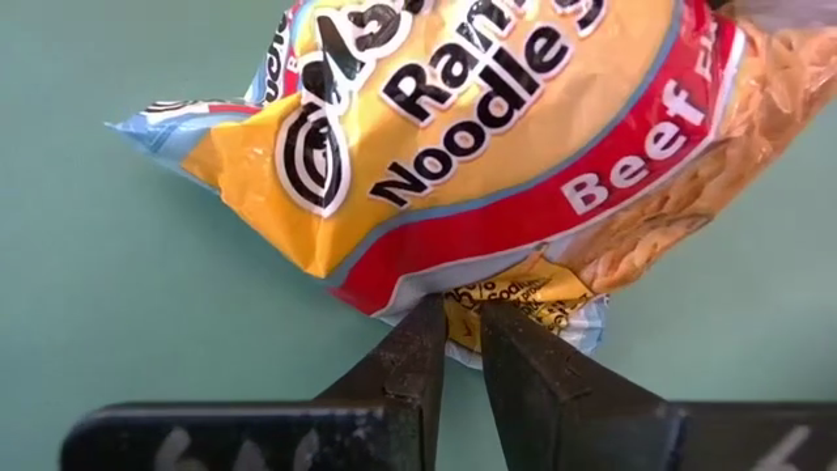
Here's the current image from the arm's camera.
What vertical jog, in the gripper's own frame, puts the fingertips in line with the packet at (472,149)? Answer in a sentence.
Jog 44 mm up.
